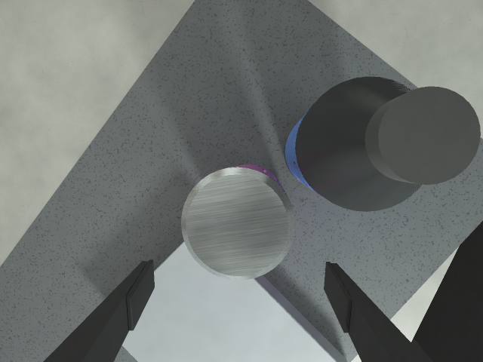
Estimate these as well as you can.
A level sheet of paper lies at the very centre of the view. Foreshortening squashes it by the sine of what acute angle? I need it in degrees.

Around 84 deg

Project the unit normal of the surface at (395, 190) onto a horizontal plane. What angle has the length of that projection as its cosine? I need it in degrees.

Around 28 deg

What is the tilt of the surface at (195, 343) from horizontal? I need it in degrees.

Around 0 deg

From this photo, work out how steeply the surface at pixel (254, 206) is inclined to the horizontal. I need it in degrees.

Around 0 deg

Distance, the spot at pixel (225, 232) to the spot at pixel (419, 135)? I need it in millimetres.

Around 111 mm

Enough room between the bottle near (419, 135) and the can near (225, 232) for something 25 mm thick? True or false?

False

